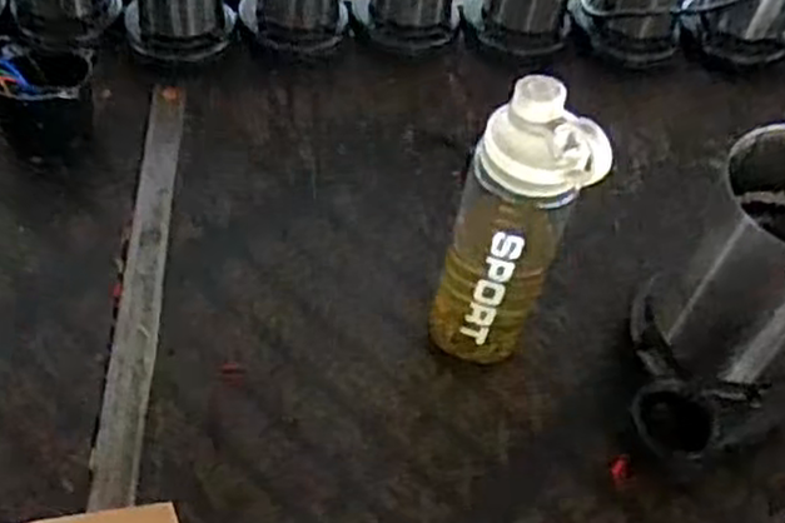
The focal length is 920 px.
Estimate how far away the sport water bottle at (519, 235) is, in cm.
69.2
